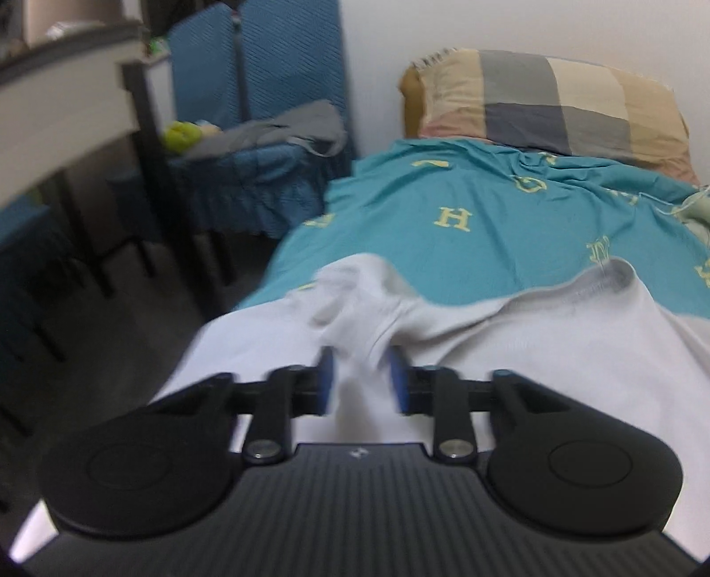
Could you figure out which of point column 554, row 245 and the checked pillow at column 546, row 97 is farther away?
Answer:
the checked pillow at column 546, row 97
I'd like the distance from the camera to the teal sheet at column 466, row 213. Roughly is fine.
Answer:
15 inches
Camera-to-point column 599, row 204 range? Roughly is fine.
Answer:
14 inches
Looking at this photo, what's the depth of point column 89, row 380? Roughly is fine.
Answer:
28 inches
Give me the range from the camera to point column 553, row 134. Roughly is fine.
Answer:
21 inches
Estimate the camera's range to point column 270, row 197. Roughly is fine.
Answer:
31 inches
